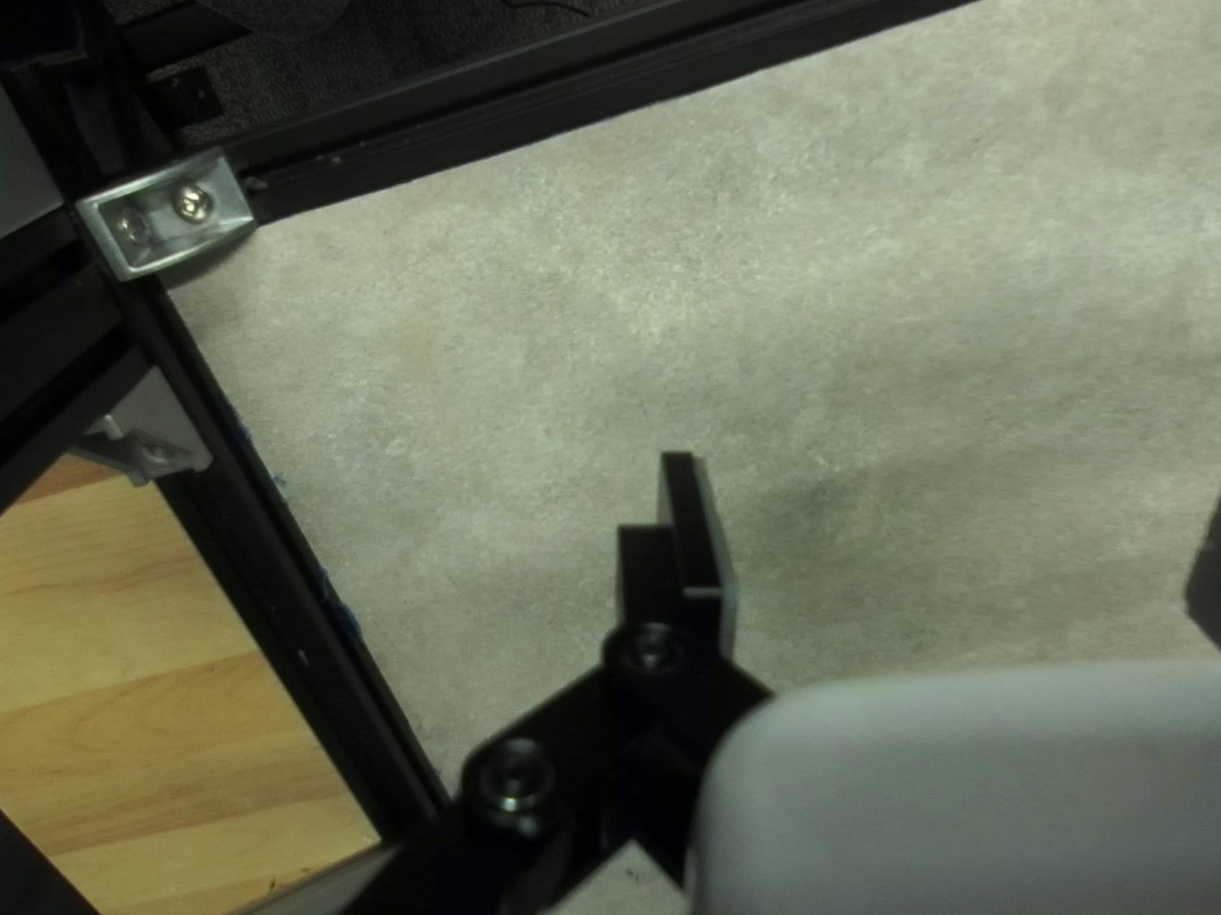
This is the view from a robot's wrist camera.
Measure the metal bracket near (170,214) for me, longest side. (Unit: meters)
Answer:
0.03 m.
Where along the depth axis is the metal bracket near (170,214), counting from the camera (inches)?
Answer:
I'd estimate 8 in.
